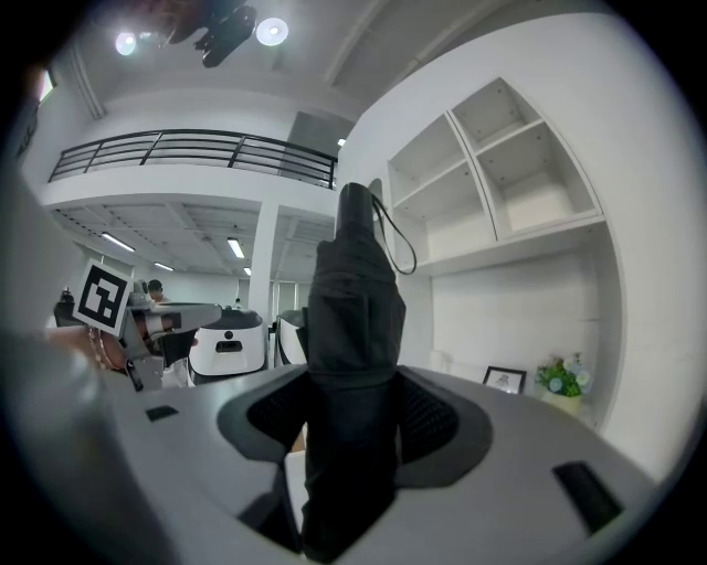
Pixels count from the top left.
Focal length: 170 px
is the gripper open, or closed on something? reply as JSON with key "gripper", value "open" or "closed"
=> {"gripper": "closed"}
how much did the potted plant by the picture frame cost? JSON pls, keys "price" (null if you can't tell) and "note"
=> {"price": null, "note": "can't tell the price from the photo"}
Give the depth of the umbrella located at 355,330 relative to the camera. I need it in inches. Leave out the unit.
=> 3.6
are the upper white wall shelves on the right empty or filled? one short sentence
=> The upper wall shelves are empty.
